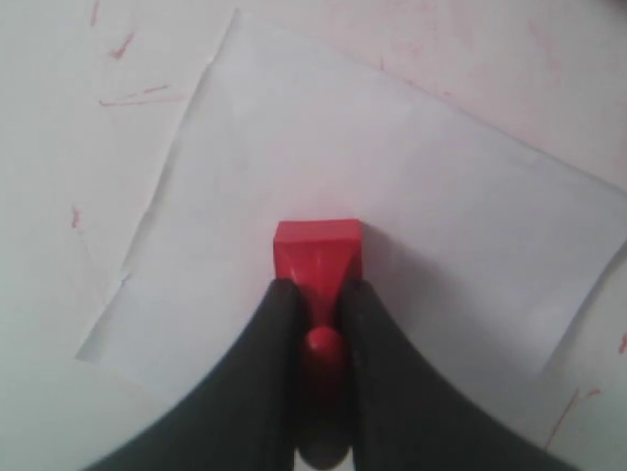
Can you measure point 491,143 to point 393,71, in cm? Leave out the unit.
2.8

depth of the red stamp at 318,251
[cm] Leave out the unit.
11.7

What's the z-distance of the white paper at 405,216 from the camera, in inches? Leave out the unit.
5.1

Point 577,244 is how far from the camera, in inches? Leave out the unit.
5.1

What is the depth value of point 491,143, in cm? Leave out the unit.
12.3

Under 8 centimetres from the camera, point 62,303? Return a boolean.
false

